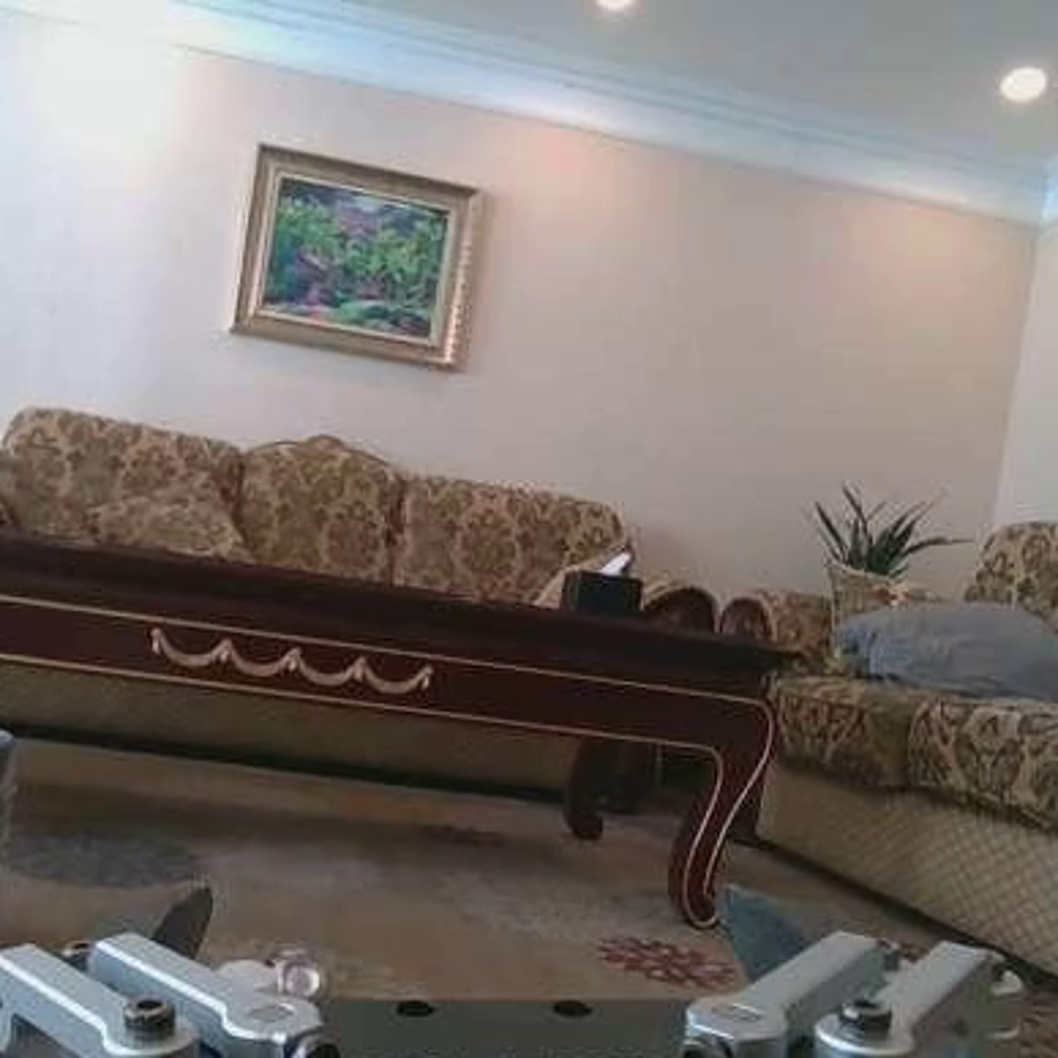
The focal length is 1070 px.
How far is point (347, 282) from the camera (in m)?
3.73
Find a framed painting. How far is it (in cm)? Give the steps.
Position in the image: (358, 260)
Endpoints: (247, 238), (470, 277)
Size in the image = sqrt((470 - 247)^2 + (277 - 238)^2) = 226 px
True size ≈ 78.6 cm
Distance from the camera = focal length * true size / size in the image = 1070 * 78.6 / 226 = 372.1 cm
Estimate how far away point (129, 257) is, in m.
3.64
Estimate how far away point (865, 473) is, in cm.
401.6
